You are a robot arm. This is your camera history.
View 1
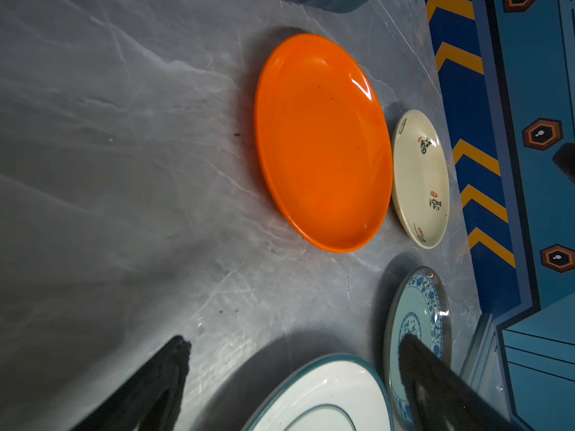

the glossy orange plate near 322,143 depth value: 8 inches
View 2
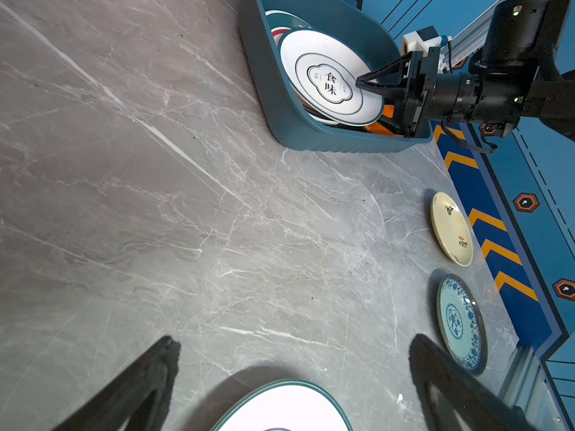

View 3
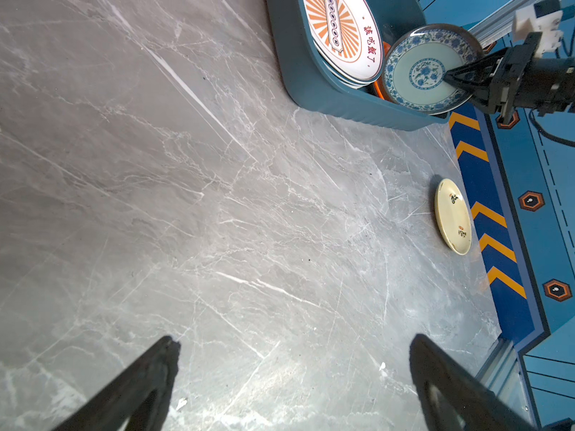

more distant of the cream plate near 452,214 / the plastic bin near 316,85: the cream plate
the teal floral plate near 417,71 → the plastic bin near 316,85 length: 10 inches
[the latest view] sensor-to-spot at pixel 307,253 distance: 11 inches
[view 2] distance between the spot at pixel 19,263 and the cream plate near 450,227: 26 inches
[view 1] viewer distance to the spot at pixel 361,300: 9 inches
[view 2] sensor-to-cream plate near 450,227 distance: 21 inches
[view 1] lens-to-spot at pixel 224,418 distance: 5 inches
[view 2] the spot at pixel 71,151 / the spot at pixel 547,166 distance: 33 inches
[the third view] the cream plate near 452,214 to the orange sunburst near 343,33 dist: 17 inches
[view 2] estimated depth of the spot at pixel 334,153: 15 inches
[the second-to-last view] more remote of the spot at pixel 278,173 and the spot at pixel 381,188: the spot at pixel 381,188
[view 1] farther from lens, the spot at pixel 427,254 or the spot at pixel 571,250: the spot at pixel 571,250
